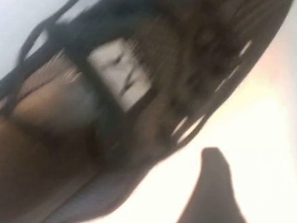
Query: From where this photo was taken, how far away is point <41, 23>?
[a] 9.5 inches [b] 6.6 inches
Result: a
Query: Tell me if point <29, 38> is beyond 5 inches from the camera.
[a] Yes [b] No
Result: a
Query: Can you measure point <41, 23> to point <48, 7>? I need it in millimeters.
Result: 10 millimeters
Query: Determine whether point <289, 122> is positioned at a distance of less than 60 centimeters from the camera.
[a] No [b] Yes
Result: b
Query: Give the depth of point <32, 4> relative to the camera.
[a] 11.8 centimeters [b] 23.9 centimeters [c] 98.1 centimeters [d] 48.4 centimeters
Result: b
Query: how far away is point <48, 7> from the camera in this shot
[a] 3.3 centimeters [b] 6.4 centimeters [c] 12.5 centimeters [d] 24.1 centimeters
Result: d
